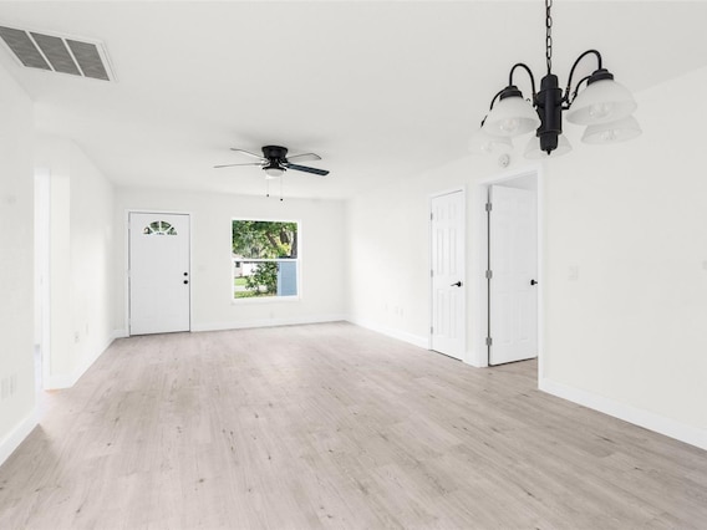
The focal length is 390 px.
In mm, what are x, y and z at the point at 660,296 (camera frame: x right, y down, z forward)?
(2211, 230, 2872)

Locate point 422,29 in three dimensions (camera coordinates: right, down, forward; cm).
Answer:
(38, -129, 217)

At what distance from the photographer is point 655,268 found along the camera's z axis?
2.90m

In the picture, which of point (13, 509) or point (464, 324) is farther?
point (464, 324)

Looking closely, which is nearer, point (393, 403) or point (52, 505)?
point (52, 505)

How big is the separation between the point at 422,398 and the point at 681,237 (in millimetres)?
2310

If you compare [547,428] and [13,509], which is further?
[547,428]

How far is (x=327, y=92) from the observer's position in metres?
2.94

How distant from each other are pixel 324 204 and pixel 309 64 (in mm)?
5535

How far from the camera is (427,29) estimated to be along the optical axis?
217cm

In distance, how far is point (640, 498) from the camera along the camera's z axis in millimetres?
2070

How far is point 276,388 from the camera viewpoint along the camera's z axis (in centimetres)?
387

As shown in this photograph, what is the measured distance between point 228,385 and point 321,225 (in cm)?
457

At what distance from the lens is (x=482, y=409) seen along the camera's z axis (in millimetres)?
3301

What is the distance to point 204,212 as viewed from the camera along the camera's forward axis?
708cm

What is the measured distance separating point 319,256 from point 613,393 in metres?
5.72

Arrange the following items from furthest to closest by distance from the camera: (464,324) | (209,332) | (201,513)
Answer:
(209,332)
(464,324)
(201,513)

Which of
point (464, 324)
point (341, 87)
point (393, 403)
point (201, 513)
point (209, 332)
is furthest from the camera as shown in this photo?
point (209, 332)

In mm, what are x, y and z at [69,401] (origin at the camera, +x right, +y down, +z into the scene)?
(-2573, 1234, 3535)

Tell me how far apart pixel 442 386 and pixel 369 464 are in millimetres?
1717

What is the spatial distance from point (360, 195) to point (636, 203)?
4.99 metres

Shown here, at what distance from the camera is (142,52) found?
7.70 feet

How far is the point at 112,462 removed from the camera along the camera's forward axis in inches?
96.0
